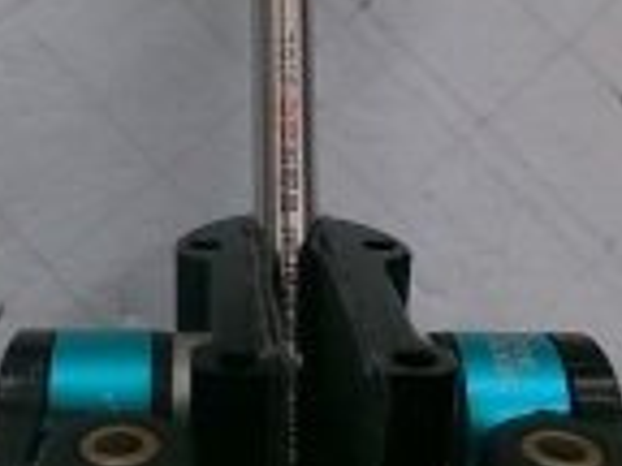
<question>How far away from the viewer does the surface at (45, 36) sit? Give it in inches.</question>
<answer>Somewhere near 4.8 inches.</answer>
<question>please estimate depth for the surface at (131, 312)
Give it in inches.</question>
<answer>4.5 inches, roughly.</answer>
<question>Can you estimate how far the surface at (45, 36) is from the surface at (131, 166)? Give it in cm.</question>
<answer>They're about 2.2 centimeters apart.</answer>
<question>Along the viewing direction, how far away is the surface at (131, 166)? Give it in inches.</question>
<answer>4.7 inches.</answer>
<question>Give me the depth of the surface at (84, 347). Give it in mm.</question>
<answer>That's 77 millimeters.</answer>
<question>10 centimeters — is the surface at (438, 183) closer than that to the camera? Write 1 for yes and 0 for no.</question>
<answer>0</answer>
